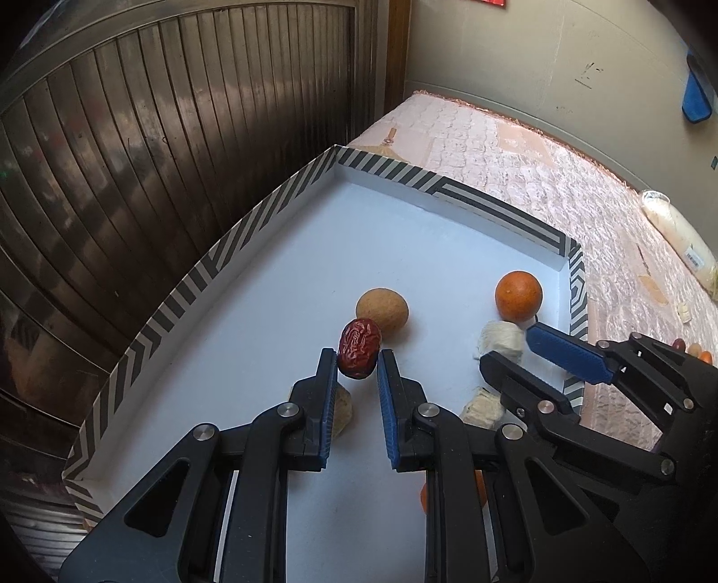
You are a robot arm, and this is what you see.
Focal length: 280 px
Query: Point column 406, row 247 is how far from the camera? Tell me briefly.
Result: Depth: 7.7 inches.
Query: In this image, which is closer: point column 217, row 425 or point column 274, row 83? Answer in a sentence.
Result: It's point column 217, row 425.
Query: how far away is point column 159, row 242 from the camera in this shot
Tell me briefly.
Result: Approximately 8.9 inches.
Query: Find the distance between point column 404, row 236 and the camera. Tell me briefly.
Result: About 8.0 inches from the camera.
